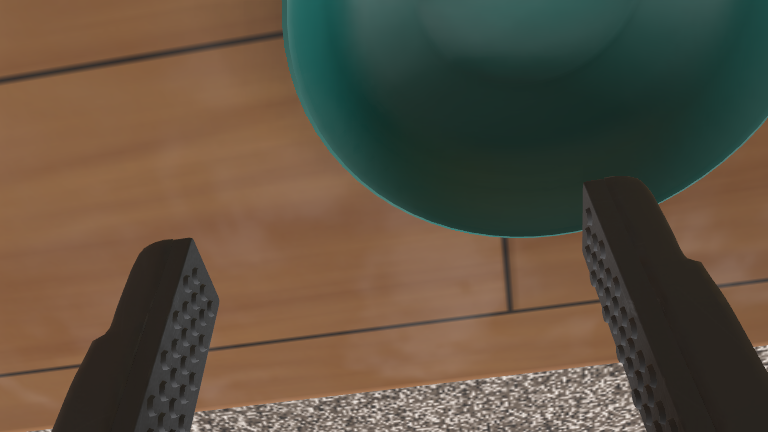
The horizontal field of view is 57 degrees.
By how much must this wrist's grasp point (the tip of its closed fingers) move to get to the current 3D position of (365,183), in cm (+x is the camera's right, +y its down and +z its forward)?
(-0.7, -1.5, 8.2)

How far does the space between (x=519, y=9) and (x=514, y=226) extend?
0.220 feet

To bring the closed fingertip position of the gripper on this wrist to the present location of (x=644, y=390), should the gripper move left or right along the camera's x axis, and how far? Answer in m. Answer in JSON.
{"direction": "right", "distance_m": 0.034}

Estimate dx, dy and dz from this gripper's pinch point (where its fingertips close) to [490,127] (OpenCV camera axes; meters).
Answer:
(0.034, -0.035, 0.107)

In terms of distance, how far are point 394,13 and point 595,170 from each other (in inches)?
3.23

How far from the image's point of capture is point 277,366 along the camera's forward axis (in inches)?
12.98

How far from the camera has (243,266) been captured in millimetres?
291

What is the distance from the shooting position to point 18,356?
0.32 m

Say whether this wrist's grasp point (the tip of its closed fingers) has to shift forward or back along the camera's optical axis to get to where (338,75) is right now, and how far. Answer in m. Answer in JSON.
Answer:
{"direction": "forward", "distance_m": 0.080}

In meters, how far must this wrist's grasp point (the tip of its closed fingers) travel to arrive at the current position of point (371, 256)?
0.16

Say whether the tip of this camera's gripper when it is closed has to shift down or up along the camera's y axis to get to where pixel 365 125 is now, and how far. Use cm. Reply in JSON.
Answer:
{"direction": "up", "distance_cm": 3.3}

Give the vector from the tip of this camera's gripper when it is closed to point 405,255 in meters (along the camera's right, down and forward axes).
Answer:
(0.008, 0.011, 0.158)

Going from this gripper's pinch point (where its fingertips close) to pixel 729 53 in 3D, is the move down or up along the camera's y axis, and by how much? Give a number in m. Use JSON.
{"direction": "up", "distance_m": 0.053}

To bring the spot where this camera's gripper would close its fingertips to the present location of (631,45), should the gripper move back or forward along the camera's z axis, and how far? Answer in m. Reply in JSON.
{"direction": "forward", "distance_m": 0.093}

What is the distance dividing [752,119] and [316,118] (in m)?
0.12

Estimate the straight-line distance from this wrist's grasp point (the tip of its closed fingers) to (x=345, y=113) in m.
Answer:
0.09

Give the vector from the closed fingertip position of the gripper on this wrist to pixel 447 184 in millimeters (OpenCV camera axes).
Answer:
(19, -15, 99)

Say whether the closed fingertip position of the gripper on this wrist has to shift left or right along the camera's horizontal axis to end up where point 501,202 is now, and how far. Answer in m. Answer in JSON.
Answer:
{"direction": "right", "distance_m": 0.037}

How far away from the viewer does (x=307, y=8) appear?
0.19 metres

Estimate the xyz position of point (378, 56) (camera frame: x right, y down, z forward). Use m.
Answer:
(-0.002, -0.049, 0.220)
